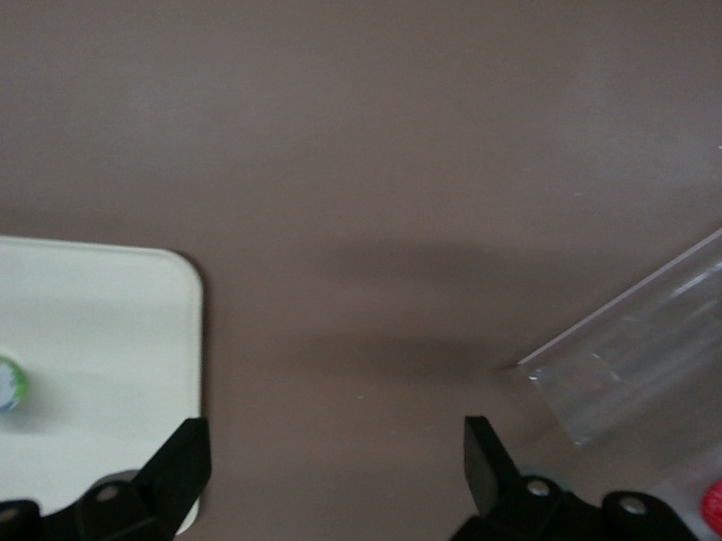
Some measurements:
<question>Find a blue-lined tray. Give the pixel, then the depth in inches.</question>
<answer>not in view</answer>
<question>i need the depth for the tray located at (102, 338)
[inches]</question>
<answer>14.2 inches</answer>
